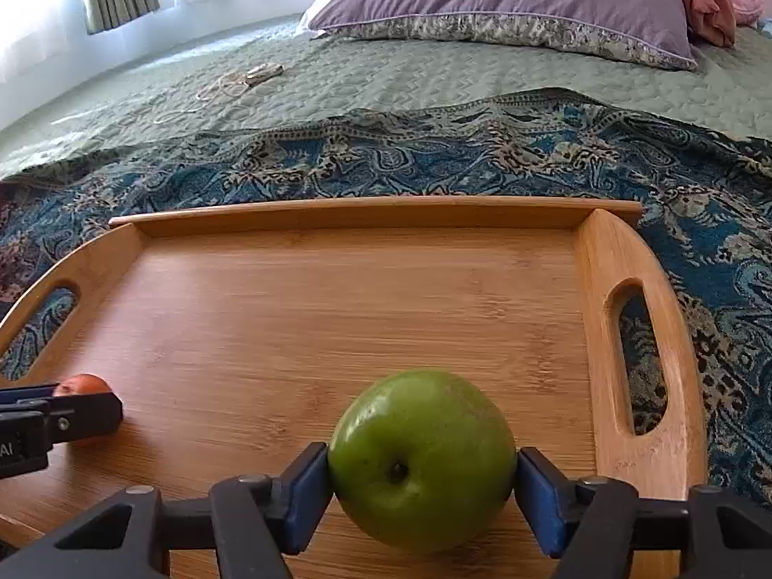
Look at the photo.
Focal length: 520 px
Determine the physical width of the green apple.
4.6 centimetres

